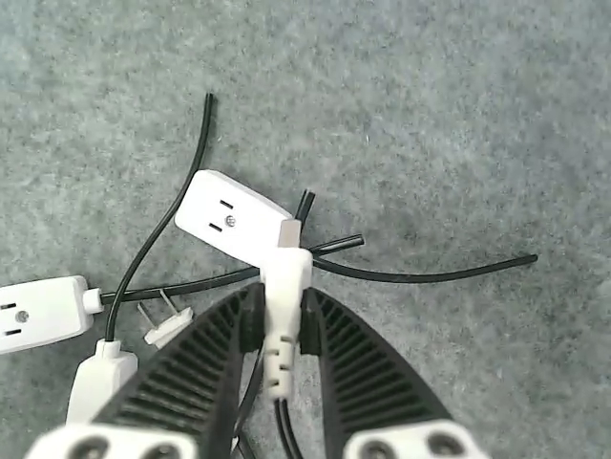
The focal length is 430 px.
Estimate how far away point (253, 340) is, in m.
0.108
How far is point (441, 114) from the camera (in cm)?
22.3
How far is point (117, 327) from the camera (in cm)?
21.8
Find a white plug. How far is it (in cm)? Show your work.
Pixel: (48, 311)
Edges: (42, 280), (53, 341)
Size in the image = sqrt((53 - 42)^2 + (341 - 280)^2) = 62 px
Physical size ≈ 2.8 cm
Distance from the camera = focal length * physical size / size in the image = 430 * 2.8 / 62 = 19.4 cm
